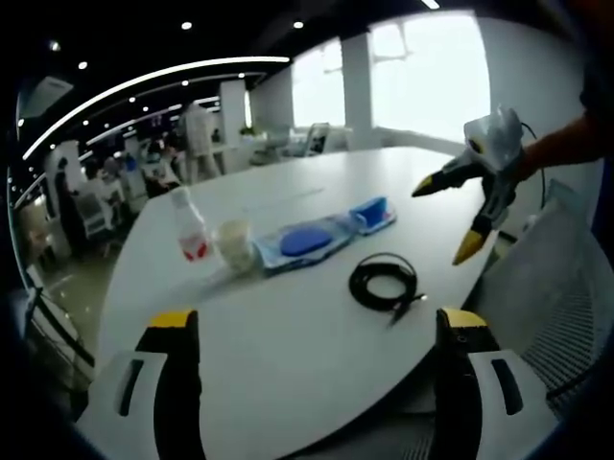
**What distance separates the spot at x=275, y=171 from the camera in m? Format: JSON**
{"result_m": 1.02}

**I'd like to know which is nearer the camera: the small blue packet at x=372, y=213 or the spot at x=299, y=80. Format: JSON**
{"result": "small blue packet at x=372, y=213"}

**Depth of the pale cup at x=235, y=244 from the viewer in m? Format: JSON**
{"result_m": 0.31}

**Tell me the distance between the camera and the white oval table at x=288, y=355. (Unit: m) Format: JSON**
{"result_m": 0.21}

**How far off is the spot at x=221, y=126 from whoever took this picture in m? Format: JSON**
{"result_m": 4.79}

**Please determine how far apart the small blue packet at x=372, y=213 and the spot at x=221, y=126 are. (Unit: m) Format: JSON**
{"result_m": 5.84}

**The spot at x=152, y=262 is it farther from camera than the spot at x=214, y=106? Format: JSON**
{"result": false}

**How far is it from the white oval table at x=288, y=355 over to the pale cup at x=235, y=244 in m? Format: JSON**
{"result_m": 0.19}

